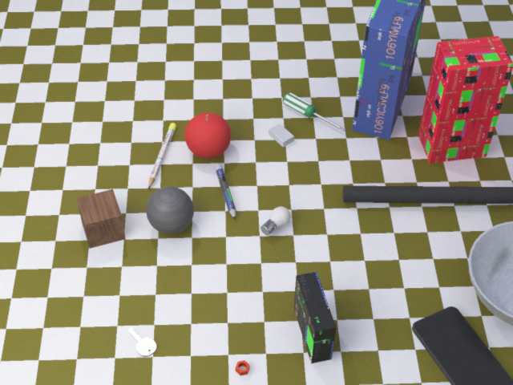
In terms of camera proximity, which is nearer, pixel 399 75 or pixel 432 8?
pixel 399 75

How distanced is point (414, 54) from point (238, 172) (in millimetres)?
345

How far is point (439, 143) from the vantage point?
1.318m

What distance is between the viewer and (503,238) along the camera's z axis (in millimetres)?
1204

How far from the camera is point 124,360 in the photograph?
3.666ft

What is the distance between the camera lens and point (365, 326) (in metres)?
1.155

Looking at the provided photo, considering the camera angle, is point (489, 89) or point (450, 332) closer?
point (450, 332)

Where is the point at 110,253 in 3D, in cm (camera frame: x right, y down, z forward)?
(-20.3, 8.5, 122.9)

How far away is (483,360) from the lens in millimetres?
1114

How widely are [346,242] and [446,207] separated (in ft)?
0.541

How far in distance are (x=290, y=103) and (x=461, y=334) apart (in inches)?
18.65

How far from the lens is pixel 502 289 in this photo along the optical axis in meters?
1.192

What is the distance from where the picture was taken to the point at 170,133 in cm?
137.3

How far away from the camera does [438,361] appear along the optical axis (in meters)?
1.113

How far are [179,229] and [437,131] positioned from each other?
0.403 metres

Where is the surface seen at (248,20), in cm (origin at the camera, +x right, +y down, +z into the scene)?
(-1.5, -30.6, 157.7)

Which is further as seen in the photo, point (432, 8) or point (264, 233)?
point (432, 8)
